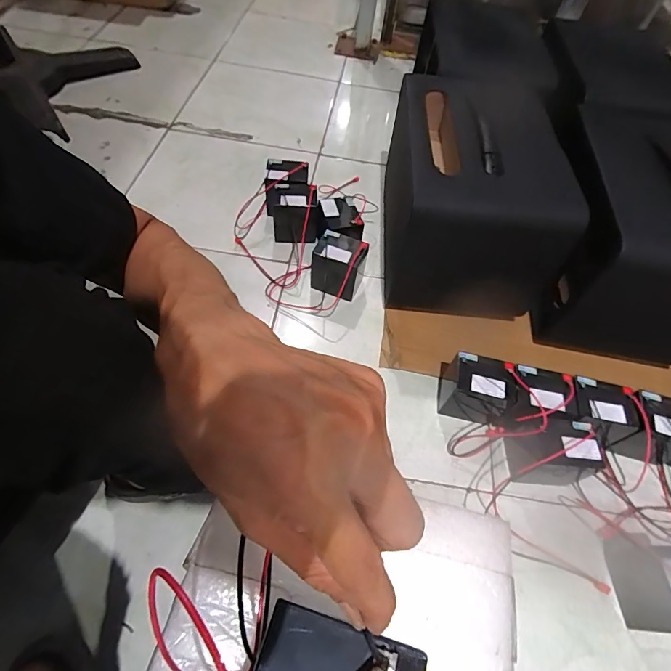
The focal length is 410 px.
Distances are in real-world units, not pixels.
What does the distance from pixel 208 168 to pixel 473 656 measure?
1.05 meters

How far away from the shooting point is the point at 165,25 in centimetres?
133.8

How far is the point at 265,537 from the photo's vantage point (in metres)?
0.15

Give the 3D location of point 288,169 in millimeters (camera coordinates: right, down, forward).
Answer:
(-99, -351, 859)

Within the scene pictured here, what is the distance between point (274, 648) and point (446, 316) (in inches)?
27.80

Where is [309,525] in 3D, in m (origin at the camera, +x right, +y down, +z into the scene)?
(-0.008, 0.060, 0.128)

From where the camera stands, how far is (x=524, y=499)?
2.047 ft

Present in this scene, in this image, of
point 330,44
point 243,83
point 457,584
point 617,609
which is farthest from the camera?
point 330,44

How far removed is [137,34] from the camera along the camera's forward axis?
1280 mm

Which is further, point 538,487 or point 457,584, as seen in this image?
point 538,487

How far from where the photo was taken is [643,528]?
62.5 centimetres

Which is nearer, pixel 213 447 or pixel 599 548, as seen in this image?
pixel 213 447

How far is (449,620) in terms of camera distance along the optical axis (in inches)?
10.31

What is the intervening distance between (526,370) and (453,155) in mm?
425

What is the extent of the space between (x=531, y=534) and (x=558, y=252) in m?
0.54

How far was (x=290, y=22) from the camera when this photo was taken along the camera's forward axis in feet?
4.98

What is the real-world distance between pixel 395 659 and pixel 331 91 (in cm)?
134.9

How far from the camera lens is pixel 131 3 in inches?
53.96

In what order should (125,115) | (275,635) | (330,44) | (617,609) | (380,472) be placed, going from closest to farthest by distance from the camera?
(380,472)
(275,635)
(617,609)
(125,115)
(330,44)

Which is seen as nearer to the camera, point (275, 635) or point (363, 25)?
point (275, 635)

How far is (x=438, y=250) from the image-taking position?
3.193 ft

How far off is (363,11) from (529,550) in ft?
5.42

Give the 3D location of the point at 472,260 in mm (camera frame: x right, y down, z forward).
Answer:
(319, -175, 946)
